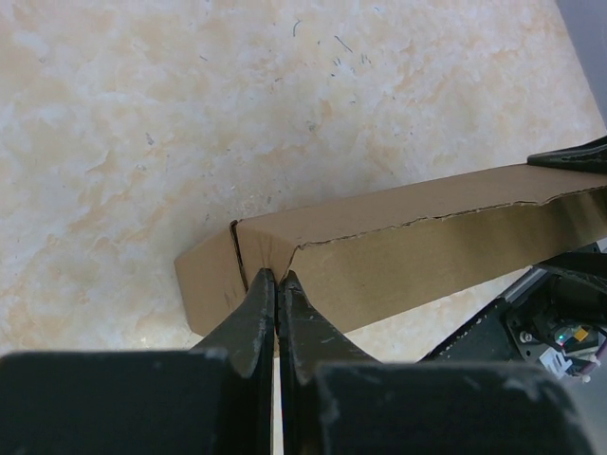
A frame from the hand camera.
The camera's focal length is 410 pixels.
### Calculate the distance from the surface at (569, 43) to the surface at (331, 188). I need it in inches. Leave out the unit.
18.0

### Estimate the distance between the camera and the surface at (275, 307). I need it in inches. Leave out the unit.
4.4

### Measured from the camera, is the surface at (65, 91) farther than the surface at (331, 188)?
No

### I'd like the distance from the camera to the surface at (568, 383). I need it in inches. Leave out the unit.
20.7

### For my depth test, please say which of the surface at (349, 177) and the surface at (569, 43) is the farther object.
surface at (569, 43)

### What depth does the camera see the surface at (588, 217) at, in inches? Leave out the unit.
10.8

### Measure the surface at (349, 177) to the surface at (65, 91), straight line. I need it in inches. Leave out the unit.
10.3

